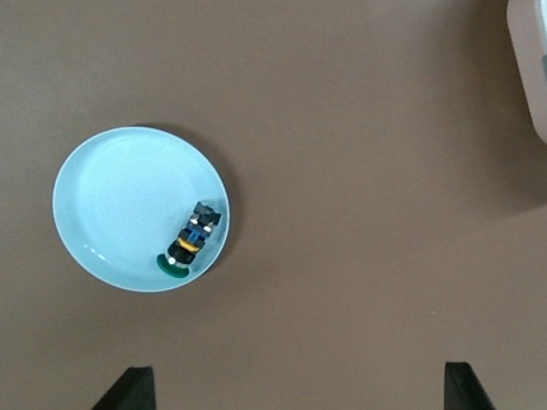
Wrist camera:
[request] I'm wondering whether the light blue plate located at <131, 183> is less wide than 10 centimetres.
[reply] Nope.
